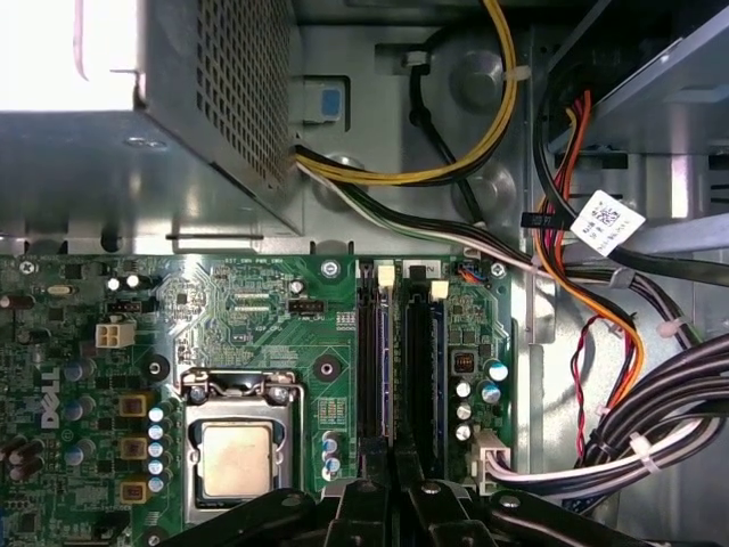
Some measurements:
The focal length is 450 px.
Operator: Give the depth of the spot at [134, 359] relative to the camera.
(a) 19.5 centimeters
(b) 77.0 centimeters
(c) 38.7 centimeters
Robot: a
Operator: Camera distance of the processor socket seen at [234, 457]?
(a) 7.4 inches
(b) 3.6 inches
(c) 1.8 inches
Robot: a
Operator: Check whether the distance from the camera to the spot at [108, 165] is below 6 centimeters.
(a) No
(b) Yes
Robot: a
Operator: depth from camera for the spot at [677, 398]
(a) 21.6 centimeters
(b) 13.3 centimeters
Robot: b
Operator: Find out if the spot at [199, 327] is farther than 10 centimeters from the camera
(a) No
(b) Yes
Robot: b
